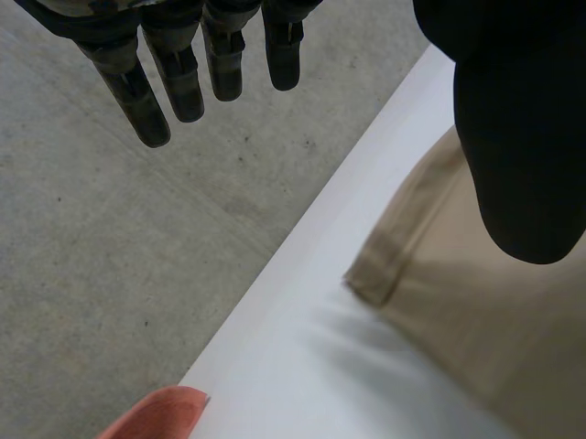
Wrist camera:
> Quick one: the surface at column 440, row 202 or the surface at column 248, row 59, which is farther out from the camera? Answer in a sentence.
It's the surface at column 248, row 59.
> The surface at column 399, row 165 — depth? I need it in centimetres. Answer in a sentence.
It's 43.1 cm away.
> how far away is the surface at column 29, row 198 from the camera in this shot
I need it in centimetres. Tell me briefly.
Around 52.1 cm.
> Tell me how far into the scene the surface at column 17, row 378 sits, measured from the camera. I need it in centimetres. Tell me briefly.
Roughly 50.1 cm from the viewpoint.
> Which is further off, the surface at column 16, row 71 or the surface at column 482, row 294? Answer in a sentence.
The more distant is the surface at column 16, row 71.
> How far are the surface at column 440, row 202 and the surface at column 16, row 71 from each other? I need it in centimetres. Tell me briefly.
Roughly 61.6 cm in a straight line.
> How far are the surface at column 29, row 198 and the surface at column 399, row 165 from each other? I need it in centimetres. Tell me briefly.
52.2 cm
